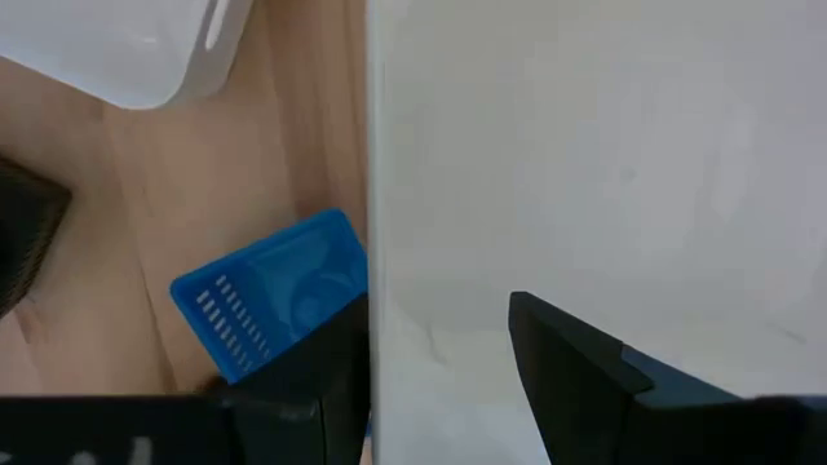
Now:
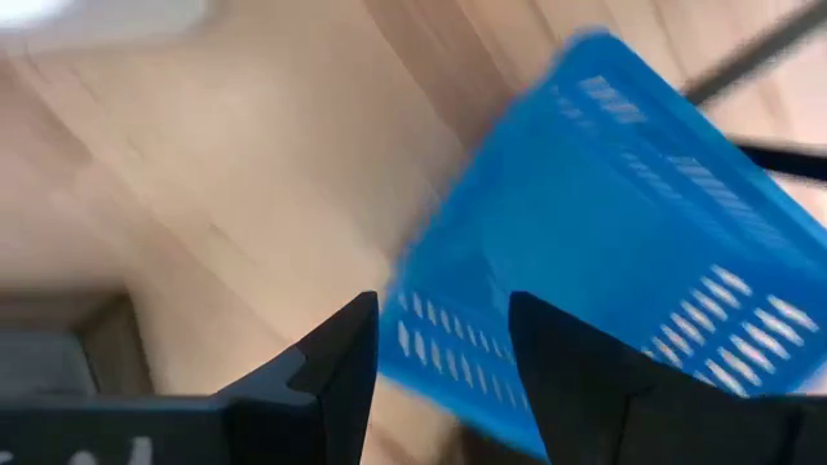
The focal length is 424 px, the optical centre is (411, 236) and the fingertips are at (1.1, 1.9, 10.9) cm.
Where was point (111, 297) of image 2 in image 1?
[62, 190]
